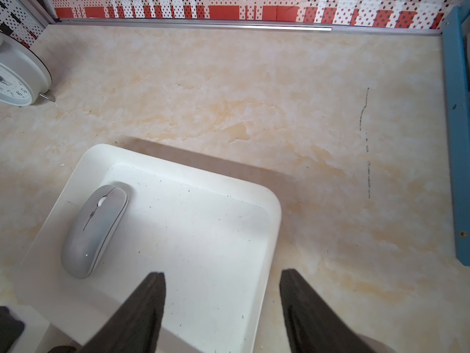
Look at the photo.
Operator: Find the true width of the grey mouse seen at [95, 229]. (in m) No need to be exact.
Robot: 0.05 metres
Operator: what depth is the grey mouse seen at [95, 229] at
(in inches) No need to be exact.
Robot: 10 inches
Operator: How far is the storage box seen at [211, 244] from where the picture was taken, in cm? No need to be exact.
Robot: 23 centimetres
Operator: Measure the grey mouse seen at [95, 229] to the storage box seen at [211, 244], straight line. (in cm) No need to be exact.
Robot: 15 centimetres
